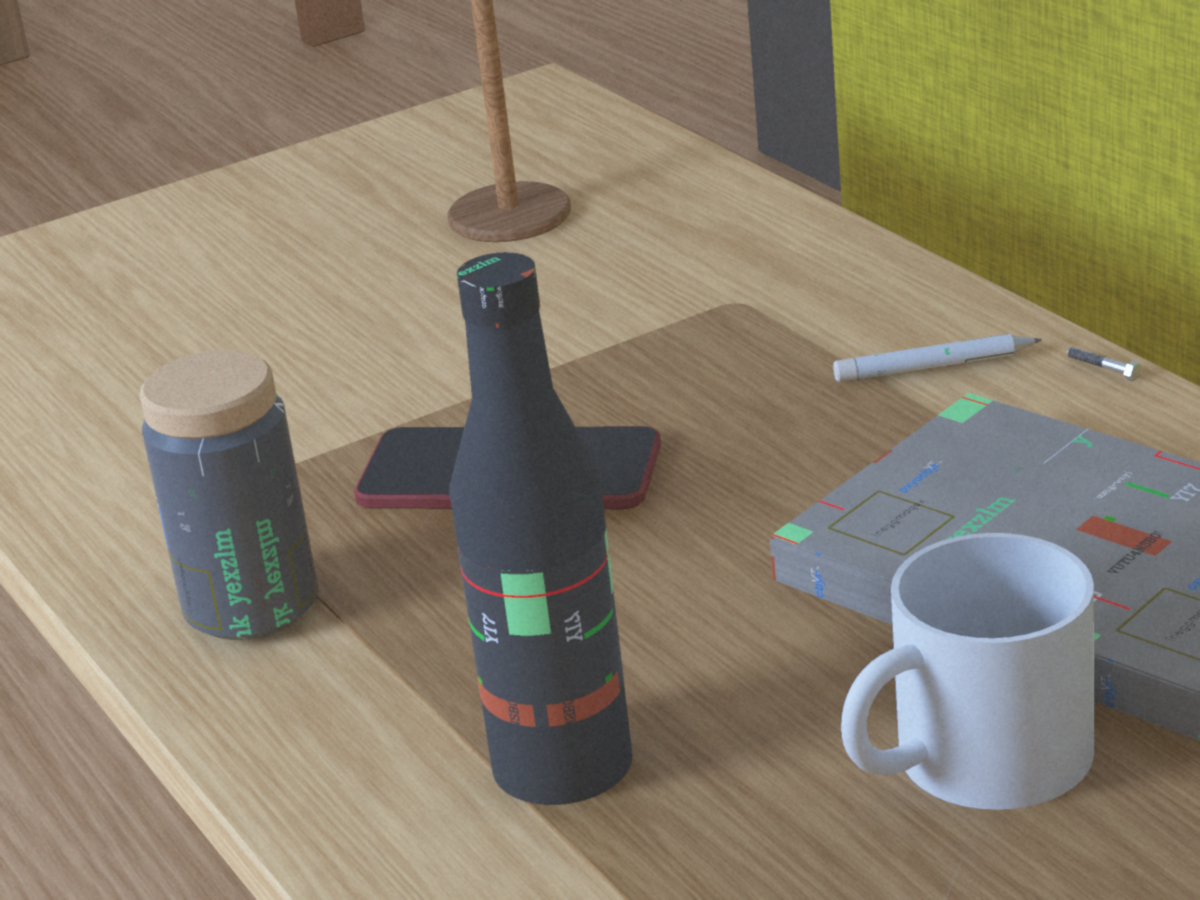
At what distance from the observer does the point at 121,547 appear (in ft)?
4.081

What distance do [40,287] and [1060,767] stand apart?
31.11 inches

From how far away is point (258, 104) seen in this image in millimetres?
4057

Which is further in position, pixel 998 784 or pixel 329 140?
pixel 329 140

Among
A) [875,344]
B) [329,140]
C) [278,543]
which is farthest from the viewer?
[329,140]

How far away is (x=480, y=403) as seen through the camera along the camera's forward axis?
0.950 m

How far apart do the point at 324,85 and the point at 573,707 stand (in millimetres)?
3215

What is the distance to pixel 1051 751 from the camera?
0.981 metres

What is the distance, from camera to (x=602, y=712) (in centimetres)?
100.9

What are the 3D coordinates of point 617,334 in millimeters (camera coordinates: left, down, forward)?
(-10, -65, 1393)

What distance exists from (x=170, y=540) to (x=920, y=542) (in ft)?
1.125

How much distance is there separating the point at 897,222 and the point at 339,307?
61.2 centimetres

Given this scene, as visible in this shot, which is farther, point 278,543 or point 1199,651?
point 278,543

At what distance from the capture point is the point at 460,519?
970mm

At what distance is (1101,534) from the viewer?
1114 mm

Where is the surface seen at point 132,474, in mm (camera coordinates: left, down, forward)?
(247, 13, 1309)

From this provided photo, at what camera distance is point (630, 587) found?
1.160 meters
